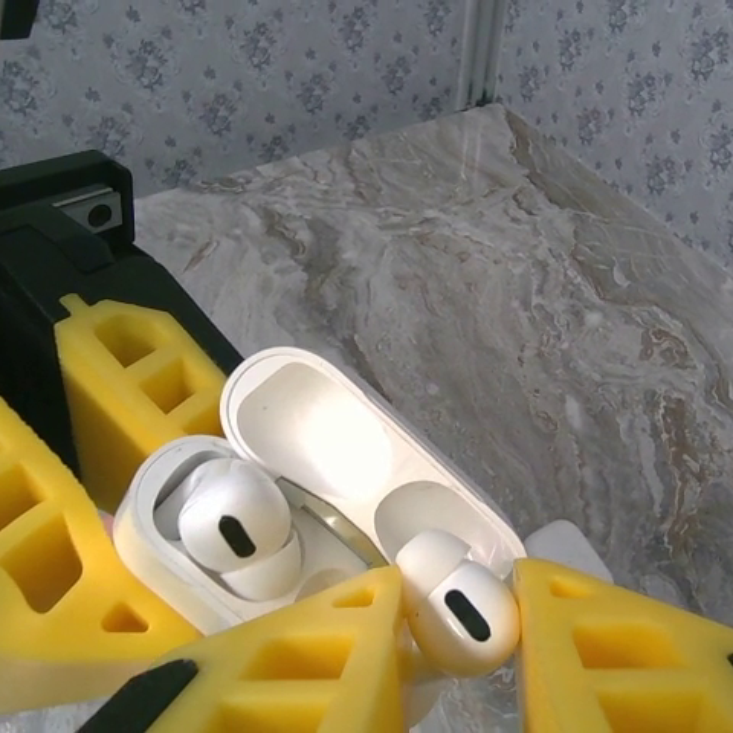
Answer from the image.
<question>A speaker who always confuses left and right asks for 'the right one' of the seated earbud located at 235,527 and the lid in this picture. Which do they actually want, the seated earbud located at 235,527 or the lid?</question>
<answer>the seated earbud</answer>
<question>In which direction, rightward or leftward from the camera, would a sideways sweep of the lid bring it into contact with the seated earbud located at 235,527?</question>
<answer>leftward</answer>
